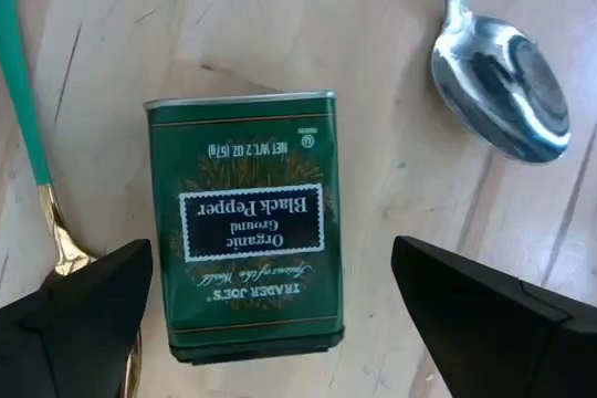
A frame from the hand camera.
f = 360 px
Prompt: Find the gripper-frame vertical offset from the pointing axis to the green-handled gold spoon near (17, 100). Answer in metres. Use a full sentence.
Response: The gripper's vertical error to the green-handled gold spoon near (17, 100), expressed in its own frame, is 0.044 m up.

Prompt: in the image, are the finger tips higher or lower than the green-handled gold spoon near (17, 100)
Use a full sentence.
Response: In the image, the finger tips appear lower than the green-handled gold spoon near (17, 100).

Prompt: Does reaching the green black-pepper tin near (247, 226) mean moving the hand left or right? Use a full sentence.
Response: To bring the tool in line with the green black-pepper tin near (247, 226), nudge it left.

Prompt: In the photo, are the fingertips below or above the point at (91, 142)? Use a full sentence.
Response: In the photo, the fingertips are below the point at (91, 142).

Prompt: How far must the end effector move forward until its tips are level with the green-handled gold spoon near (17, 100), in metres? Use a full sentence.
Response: To be level with the green-handled gold spoon near (17, 100), the gripper must still advance 0.034 m.

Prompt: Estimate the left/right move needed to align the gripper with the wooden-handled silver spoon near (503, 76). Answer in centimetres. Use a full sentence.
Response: The lateral shift required before the jaws line up with the wooden-handled silver spoon near (503, 76) is 8.0 cm to the right.

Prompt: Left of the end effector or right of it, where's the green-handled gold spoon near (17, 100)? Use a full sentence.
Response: From the hand's current position, the green-handled gold spoon near (17, 100) is to the left.

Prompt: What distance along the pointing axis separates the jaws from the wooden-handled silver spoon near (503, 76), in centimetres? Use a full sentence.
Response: Along where the gripper points, the separation between its tips and the wooden-handled silver spoon near (503, 76) is 3.7 cm.

